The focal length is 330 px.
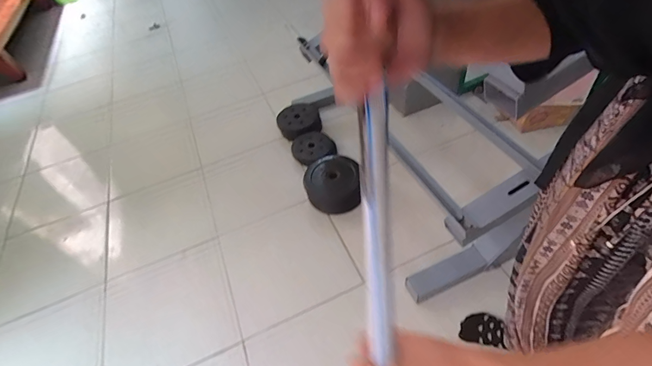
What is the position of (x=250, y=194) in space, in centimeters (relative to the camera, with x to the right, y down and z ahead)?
(-30.8, 4.9, 136.1)

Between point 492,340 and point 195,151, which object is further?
point 195,151

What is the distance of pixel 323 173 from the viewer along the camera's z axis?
121.9 centimetres

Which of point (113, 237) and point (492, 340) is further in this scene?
point (113, 237)

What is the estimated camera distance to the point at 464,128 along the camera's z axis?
141.6 centimetres

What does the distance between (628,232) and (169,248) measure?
123.9 centimetres

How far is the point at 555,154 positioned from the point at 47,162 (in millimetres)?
2508

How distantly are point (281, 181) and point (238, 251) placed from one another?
337 mm

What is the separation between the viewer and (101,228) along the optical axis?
1.390 metres

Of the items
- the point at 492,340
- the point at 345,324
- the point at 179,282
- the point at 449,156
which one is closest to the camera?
the point at 492,340

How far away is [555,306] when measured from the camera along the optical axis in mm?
653

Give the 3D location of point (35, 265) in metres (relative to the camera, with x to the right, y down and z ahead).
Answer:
(-1.193, 0.341, 1.394)

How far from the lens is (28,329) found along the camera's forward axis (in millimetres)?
1058

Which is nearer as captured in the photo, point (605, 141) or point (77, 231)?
point (605, 141)

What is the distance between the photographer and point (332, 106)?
5.092 feet

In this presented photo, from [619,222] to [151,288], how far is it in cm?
121.8

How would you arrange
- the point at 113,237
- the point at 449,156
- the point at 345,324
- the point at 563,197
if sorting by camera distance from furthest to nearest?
the point at 449,156
the point at 113,237
the point at 345,324
the point at 563,197

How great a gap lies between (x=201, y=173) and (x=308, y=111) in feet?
1.776

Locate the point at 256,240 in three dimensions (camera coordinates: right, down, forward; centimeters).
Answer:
(-26.0, 21.5, 125.2)

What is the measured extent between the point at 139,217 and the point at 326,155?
0.770m

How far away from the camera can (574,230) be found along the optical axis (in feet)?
1.674

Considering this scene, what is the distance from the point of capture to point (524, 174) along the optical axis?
78.3 centimetres

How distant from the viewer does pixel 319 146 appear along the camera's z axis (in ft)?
4.375
